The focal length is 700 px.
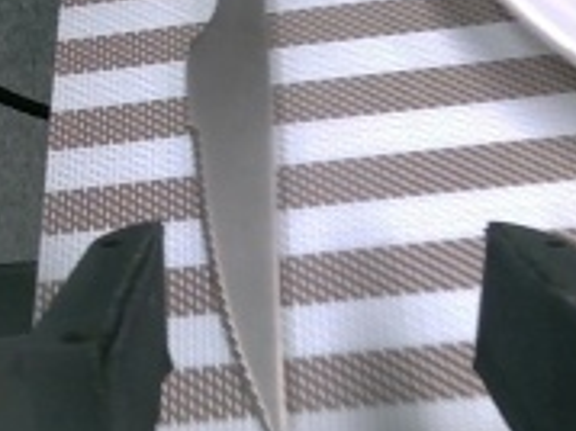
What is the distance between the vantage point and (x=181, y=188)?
16.3 cm

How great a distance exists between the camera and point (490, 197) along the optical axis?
0.156 m

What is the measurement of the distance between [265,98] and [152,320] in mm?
89

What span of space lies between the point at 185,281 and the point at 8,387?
0.278 feet

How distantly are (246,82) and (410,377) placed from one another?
0.081 meters

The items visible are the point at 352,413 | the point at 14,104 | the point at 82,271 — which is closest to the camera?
the point at 82,271

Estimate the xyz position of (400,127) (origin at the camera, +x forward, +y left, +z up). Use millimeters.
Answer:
(165, -26, 21)

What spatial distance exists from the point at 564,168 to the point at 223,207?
0.077m

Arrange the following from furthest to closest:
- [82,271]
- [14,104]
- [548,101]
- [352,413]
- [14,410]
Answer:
[14,104]
[548,101]
[352,413]
[82,271]
[14,410]

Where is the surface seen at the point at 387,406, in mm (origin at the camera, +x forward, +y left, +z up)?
(139, -20, -38)

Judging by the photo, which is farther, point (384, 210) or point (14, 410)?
point (384, 210)

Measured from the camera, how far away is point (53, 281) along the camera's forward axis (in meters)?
0.155

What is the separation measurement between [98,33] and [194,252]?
7.0 centimetres

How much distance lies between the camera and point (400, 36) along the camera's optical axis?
0.176 m

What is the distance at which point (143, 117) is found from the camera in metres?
0.172

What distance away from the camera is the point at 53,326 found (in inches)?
2.95

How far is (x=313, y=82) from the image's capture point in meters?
0.172

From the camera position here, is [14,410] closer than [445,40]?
Yes

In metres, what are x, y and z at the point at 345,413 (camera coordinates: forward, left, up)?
(0.139, -0.011, -0.039)

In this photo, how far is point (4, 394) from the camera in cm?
6.7

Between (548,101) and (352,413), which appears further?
(548,101)

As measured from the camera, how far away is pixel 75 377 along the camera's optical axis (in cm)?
7.0
